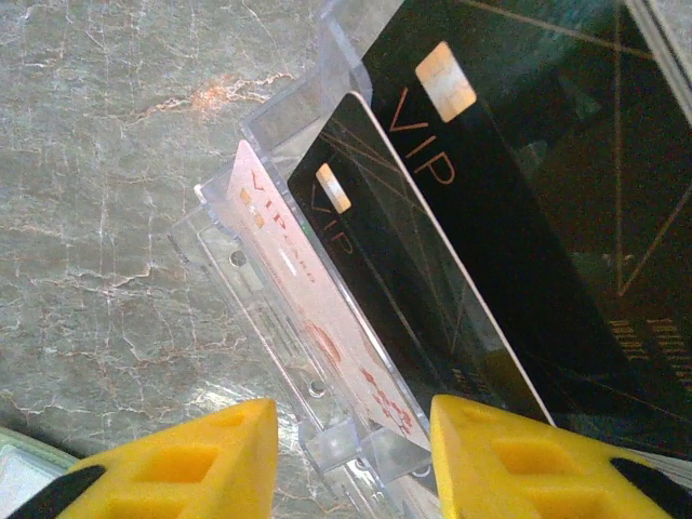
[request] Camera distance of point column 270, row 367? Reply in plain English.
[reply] About 17.5 centimetres from the camera.
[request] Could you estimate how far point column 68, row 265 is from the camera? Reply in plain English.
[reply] Roughly 17.8 centimetres.
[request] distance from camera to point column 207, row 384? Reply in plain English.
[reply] 17.9 centimetres, roughly.
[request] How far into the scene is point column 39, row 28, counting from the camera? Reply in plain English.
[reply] Its depth is about 16.7 centimetres.
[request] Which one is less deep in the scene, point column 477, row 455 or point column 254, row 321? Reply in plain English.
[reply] Point column 477, row 455 is nearer the lens.
